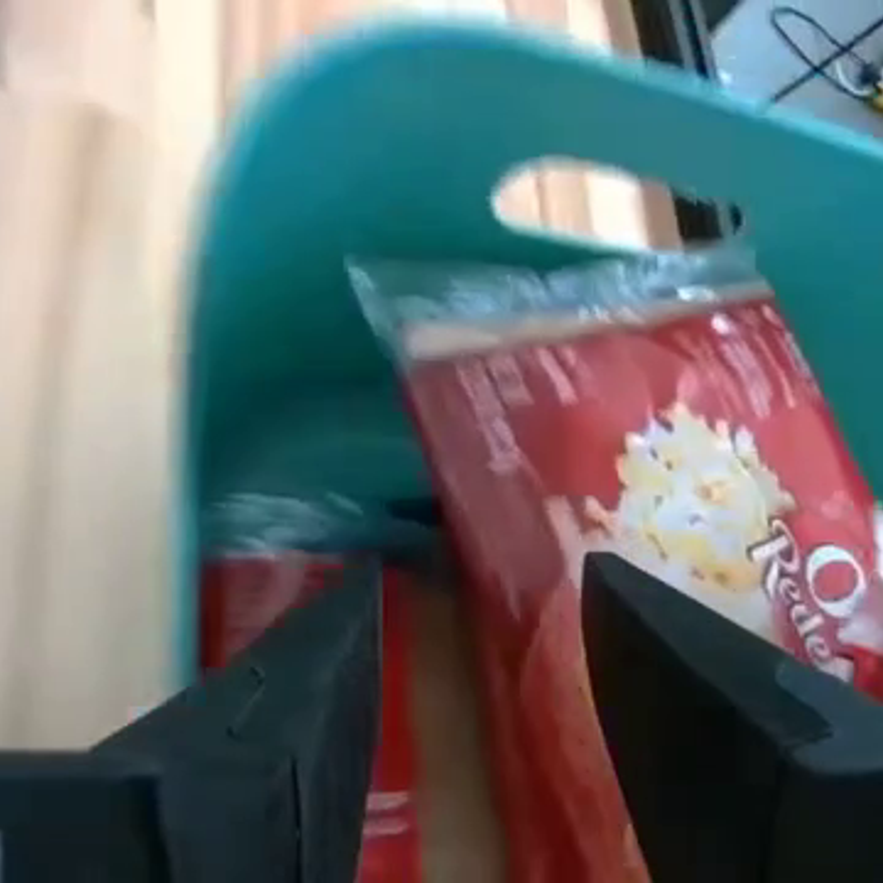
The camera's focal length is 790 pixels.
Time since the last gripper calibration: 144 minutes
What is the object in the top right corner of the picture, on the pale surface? It is a thin black cable or wire.
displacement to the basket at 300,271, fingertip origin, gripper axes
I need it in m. 0.032 meters to the left, 0.034 meters up, 0.057 meters forward
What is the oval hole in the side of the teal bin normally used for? Gripping and carrying the bin
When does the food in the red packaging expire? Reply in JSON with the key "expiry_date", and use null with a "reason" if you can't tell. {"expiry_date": null, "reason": "The expiry date can't be told from this photo."}
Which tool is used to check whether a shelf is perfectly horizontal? A spirit level
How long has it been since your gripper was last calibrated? It has been 144 minutes since my gripper was last calibrated.
